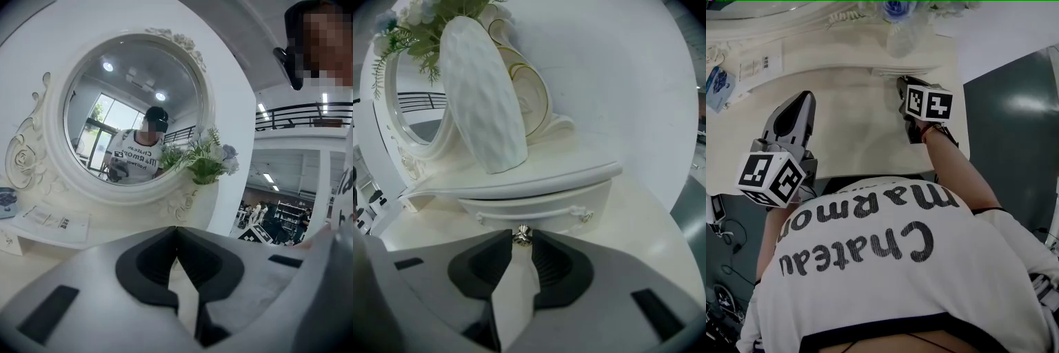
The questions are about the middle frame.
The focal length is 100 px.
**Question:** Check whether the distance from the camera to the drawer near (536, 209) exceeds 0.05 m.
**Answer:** yes

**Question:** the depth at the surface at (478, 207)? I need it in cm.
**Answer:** 10.7 cm

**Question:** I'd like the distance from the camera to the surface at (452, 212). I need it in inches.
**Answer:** 8.8 in

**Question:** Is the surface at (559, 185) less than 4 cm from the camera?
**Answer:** no

